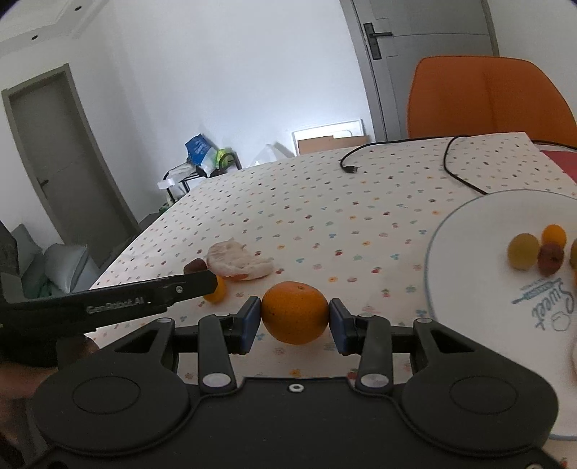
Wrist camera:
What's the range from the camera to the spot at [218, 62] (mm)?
1483 mm, roughly.
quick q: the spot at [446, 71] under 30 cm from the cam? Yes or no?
no
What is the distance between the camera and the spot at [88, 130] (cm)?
The spot at [88, 130] sits about 183.0 cm away.
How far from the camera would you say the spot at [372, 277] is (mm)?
The depth is 205 mm.
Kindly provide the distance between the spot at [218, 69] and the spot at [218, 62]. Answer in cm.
Roughly 4.8 cm in a straight line.
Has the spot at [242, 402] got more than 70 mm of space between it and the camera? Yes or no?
no
